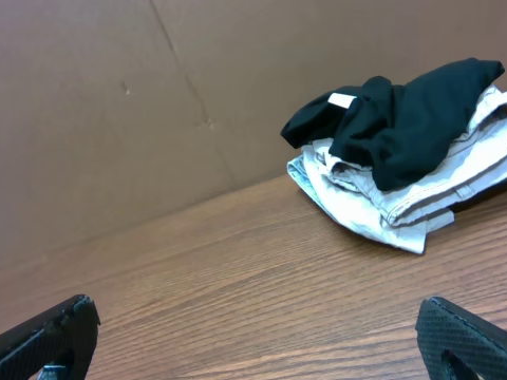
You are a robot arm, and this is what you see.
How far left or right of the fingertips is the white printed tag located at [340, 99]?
0.096 m right
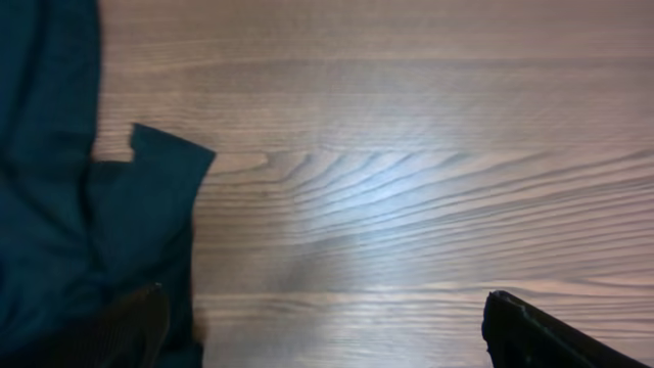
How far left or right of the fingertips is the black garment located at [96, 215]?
0.187 m left
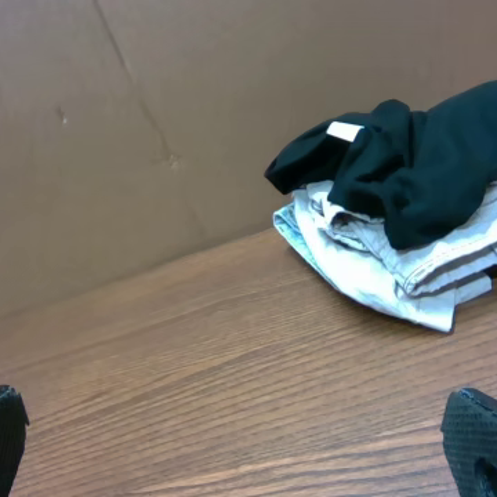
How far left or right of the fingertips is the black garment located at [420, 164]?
0.151 m right
